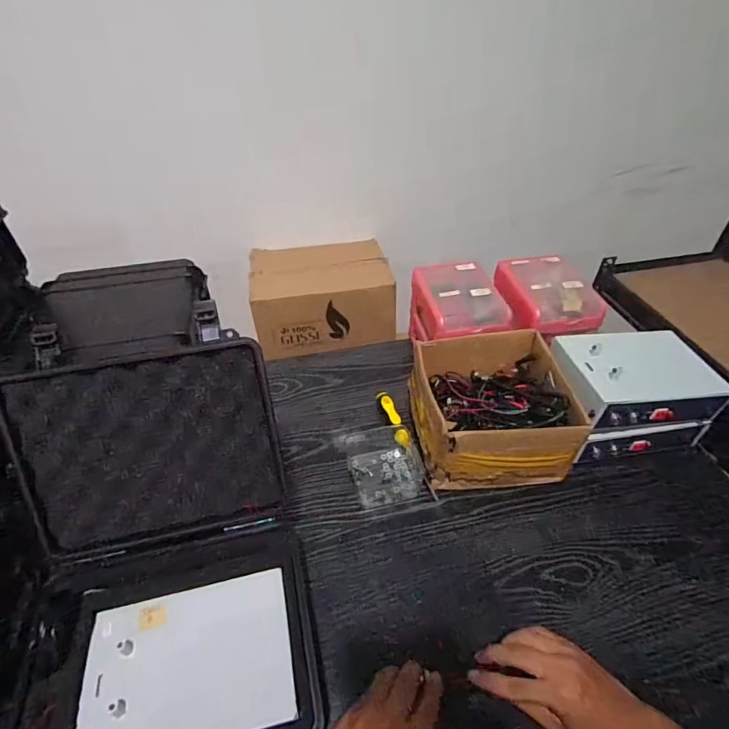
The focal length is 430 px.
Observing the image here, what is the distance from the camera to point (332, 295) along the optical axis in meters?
1.06

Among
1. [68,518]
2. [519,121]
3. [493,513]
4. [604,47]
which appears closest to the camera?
[68,518]

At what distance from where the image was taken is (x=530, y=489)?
2.110ft

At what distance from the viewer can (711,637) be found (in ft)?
2.25

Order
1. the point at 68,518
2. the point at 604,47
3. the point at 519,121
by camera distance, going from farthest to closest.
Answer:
the point at 519,121 → the point at 604,47 → the point at 68,518

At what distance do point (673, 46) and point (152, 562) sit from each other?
109.0 centimetres

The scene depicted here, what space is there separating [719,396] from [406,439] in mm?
454

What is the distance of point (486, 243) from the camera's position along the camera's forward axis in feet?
3.50

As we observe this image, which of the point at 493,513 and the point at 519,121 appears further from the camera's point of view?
the point at 519,121

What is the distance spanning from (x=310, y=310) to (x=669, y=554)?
85.5 cm

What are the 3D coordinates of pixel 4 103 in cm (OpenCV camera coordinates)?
(-52.5, -37.6, 64.0)

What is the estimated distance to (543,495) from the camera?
2.135 ft

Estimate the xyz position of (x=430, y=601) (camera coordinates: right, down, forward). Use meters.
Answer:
(0.084, 0.308, 0.547)

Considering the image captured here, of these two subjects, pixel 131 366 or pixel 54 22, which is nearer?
pixel 131 366

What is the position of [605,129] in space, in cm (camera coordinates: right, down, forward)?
(46.1, -44.6, 87.3)

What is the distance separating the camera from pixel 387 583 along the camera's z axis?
556 millimetres

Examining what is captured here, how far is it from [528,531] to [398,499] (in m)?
0.19

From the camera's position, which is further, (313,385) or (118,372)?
(313,385)

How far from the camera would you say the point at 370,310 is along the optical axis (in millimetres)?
1093

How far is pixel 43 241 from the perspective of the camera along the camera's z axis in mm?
745

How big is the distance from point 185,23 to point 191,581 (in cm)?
84.2

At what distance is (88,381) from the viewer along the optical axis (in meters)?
0.47

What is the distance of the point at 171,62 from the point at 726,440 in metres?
1.13
